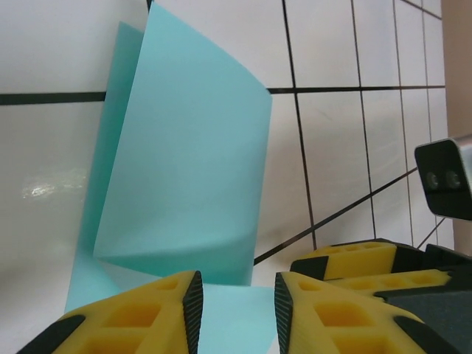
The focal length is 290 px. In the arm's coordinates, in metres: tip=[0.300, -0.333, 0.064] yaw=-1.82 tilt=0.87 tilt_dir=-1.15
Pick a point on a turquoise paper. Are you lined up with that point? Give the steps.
Turquoise paper: at (181, 209)
Spot straight below the gripper: (157, 256)
Offset right in the image ≈ 0.012 m
Offset up in the image ≈ 0.021 m
Image right, in the arm's axes = (cos(yaw), sin(yaw)) = (cos(-1.82), sin(-1.82)) = (-0.247, -0.969)
Image up, in the arm's axes = (-sin(yaw), cos(yaw)) = (0.969, -0.247)
Move = offset right × image right + offset up × image up = 0.012 × (-0.247, -0.969) + 0.021 × (0.969, -0.247) = (0.017, -0.017) m
Target = tip + move = (0.300, -0.333) + (0.017, -0.017) = (0.317, -0.350) m
Length of the move = √(0.017² + (-0.017)²) = 0.024 m
Lined up (within 0.02 m)? 0.024 ≥ 0.02, so no
